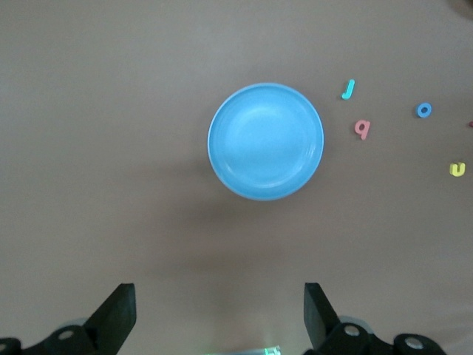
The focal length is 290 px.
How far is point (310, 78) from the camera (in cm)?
48.2
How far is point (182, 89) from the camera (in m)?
0.480
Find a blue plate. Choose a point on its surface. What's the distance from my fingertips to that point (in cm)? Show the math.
Where the fingertips would meet: pixel (220, 289), depth: about 16.4 cm
Blue plate: pixel (264, 143), depth: about 50.6 cm
Ahead = object depth - fingertip depth = 50.6 - 16.4 = 34.2 cm
Right of the fingertips: about 5.6 cm
Down from the fingertips: about -12.7 cm
Total distance = sqrt(ahead^2 + right^2 + down^2) = sqrt(34.2^2 + 5.6^2 + (-12.7)^2) = 36.9 cm
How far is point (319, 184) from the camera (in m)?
0.535
